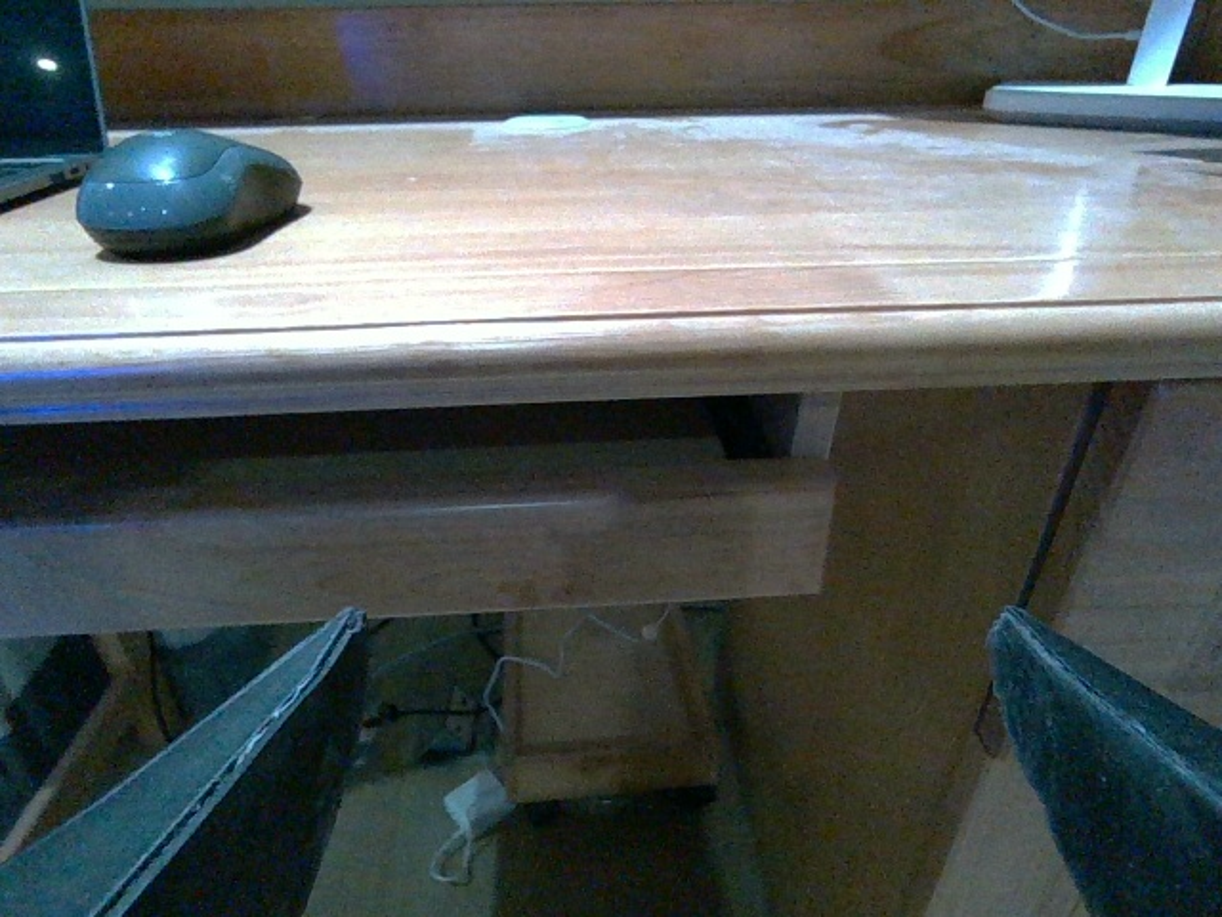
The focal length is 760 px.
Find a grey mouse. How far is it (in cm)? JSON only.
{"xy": [167, 191], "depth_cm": 26.5}
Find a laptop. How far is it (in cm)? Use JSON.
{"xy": [52, 128], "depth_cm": 41.3}
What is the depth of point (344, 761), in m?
0.09
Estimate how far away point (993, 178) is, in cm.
39.7
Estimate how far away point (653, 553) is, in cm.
25.9
